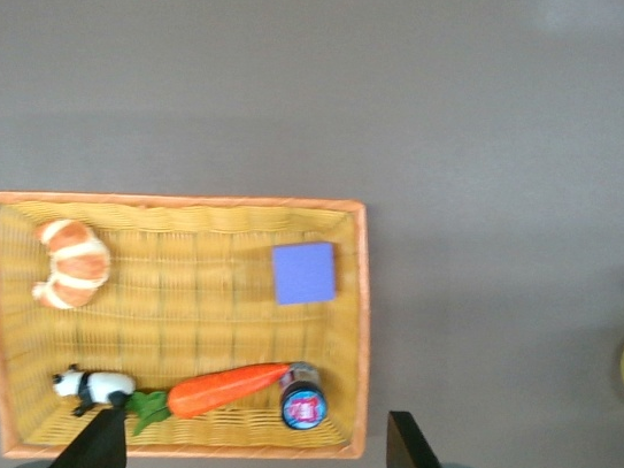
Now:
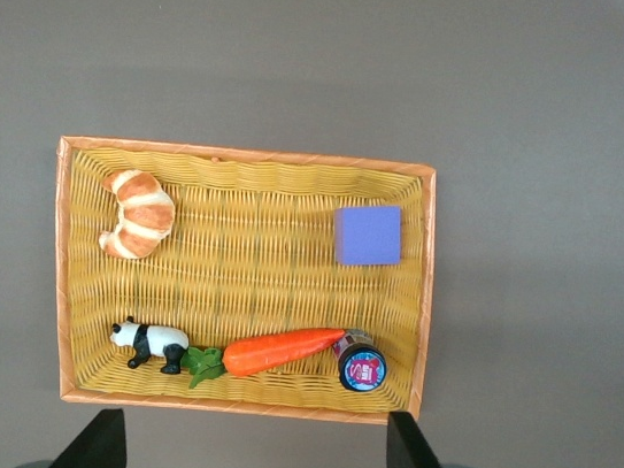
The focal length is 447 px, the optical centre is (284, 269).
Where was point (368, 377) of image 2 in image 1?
[309, 415]
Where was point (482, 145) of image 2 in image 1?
[414, 172]
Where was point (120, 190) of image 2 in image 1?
[49, 242]
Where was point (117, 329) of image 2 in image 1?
[59, 380]
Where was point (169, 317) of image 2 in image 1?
[113, 362]
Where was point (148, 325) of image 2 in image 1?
[91, 373]
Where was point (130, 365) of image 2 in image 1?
[75, 413]
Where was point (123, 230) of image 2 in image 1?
[56, 282]
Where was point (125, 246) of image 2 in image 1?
[60, 298]
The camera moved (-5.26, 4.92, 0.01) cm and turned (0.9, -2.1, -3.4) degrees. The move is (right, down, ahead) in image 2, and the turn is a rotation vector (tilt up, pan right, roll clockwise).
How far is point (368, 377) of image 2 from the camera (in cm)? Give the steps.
Same point in image 1: (309, 415)
Lens distortion: small
Corrected for the turn = (309, 415) rotated by (-0.9, 2.1, 3.4) degrees = (317, 425)
Parallax in x = 317 - 368 = -51 px
Pixels from centre = 317 - 284 = 33 px
Depth = (focal length * move right - pixels from centre * move ahead) / parallax = (447 * (-5.26) - 33 * 0.01) / (-51) = (-2351.22 - 0.33) / (-51) = -2351.55 / (-51) = 46.1 cm
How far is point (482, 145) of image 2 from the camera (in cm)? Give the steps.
Same point in image 1: (414, 172)
Lens distortion: small
Corrected for the turn = (414, 172) rotated by (-0.9, 2.1, 3.4) degrees = (437, 187)
Parallax in x = 437 - 482 = -45 px
Pixels from centre = 437 - 284 = 153 px
Depth = (focal length * move right - pixels from centre * move ahead) / parallax = (447 * (-5.26) - 153 * 0.01) / (-45) = (-2351.22 - 1.53) / (-45) = -2352.75 / (-45) = 52.3 cm
